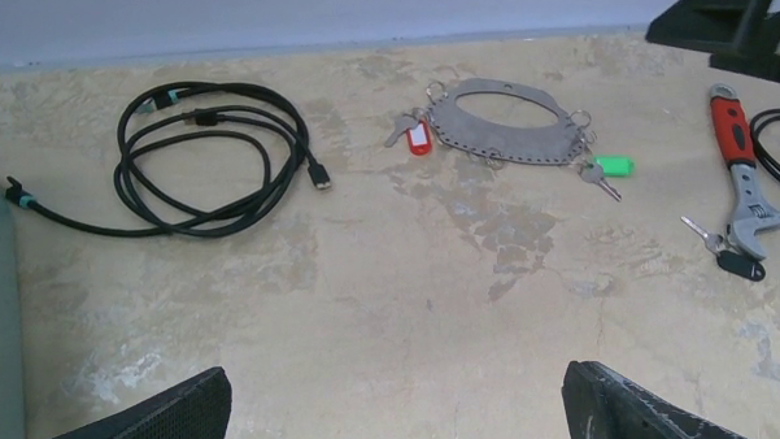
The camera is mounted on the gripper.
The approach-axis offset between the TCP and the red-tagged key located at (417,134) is 0.402 m.
